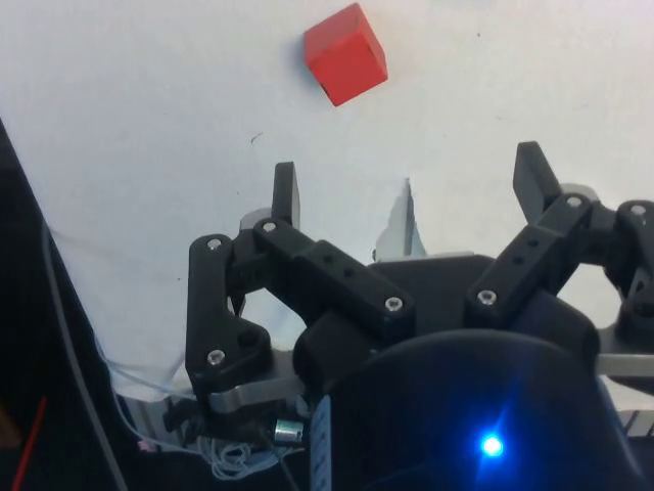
Could you tell me the width of the small solid red cube? Answer in a sentence. -> The real width of the small solid red cube is roughly 0.058 metres.
